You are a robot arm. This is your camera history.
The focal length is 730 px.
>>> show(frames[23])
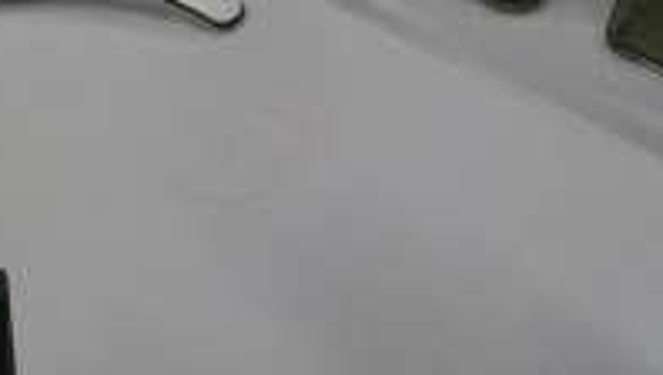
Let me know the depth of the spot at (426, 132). The depth is 200 mm.
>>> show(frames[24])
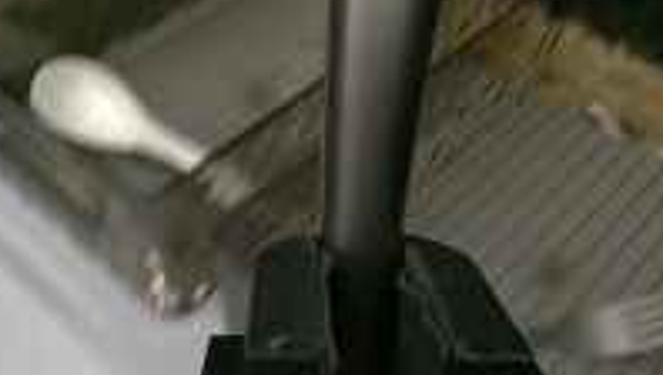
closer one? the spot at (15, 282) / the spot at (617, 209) The spot at (15, 282) is closest.
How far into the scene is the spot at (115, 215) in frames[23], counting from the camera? It's about 184 mm away.
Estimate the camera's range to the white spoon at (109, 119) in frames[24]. Roughly 354 mm.
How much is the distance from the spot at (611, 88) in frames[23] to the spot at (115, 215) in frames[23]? Around 139 mm, point to point.
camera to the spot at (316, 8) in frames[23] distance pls The camera is 243 mm from the spot at (316, 8) in frames[23].
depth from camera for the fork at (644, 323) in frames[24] That's 309 mm.
